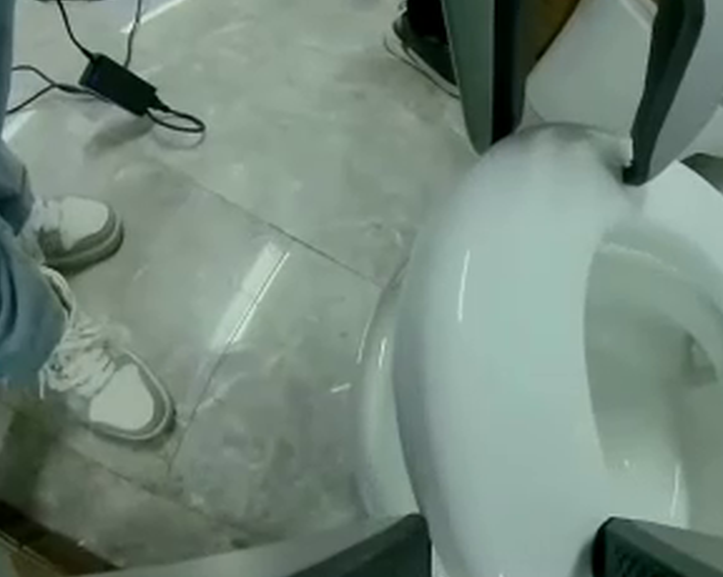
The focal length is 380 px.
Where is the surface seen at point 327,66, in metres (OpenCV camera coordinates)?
(-0.098, -0.472, 0.823)

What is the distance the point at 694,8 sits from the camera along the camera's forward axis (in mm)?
80

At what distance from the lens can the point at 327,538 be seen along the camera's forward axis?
89 mm

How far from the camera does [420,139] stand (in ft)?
2.605

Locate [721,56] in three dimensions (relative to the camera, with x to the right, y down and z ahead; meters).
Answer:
(0.111, -0.088, 0.083)

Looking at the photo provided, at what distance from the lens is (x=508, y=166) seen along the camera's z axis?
0.133 m

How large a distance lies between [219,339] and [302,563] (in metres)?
0.526

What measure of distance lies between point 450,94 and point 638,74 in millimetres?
466

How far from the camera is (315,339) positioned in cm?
59.1

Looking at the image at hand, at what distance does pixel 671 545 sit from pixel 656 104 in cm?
14.7

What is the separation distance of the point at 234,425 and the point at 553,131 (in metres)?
0.518

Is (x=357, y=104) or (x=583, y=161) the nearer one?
(x=583, y=161)

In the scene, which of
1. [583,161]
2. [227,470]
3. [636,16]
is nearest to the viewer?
[583,161]

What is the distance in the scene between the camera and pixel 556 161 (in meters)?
0.134

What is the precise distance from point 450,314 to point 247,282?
21.09 inches

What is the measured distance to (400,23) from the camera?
2.763 ft

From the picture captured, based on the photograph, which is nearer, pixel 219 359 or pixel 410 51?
pixel 219 359

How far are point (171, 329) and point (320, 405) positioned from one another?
23.3 centimetres

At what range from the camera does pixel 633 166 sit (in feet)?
0.419

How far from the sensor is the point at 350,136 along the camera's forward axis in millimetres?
756

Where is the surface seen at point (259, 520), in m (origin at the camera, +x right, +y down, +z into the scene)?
(-0.152, 0.292, 0.475)

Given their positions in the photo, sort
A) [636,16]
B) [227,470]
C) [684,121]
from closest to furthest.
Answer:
[684,121] → [227,470] → [636,16]

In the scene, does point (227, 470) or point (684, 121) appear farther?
point (227, 470)
